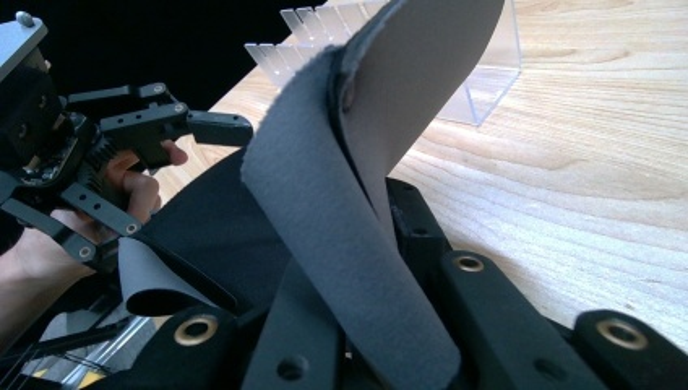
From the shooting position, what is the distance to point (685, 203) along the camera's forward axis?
0.168m

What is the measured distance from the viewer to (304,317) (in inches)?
2.50

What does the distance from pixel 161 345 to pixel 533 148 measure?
0.233 m

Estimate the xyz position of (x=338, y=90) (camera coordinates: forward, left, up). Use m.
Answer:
(0.055, 0.001, 0.016)

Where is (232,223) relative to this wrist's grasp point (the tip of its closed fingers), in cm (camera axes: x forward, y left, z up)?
(9.3, 7.3, -1.0)

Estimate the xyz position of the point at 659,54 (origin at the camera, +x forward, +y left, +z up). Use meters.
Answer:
(0.225, -0.203, 0.090)

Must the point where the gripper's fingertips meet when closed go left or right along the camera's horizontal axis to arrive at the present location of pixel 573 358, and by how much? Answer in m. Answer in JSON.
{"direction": "right", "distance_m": 0.025}

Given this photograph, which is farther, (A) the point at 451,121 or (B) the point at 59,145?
(A) the point at 451,121

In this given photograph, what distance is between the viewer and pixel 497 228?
8.06 inches

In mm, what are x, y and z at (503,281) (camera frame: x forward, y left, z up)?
(70, -32, -17)

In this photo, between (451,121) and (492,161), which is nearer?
(492,161)

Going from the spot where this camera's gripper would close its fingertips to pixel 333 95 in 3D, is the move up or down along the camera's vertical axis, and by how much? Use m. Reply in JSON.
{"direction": "up", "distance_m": 0.022}

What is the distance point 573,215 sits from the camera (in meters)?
0.189

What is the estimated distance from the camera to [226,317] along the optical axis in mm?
66

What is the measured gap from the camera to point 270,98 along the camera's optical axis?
455 mm

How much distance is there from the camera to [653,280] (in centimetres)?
15.7

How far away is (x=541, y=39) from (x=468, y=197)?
16.2cm

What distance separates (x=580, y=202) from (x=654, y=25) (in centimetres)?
15.5

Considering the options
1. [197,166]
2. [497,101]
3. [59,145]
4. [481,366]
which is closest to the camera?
[481,366]

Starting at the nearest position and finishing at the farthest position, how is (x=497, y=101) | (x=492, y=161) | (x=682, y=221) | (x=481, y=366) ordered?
(x=481, y=366)
(x=682, y=221)
(x=492, y=161)
(x=497, y=101)

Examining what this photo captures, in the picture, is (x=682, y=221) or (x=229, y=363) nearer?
(x=229, y=363)

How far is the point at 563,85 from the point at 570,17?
0.083 m

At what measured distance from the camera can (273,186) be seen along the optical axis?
0.053 m

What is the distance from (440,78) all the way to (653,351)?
0.233 ft

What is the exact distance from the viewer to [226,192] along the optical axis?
0.217 m

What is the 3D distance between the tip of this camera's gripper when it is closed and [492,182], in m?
0.142

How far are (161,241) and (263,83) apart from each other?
1.147ft
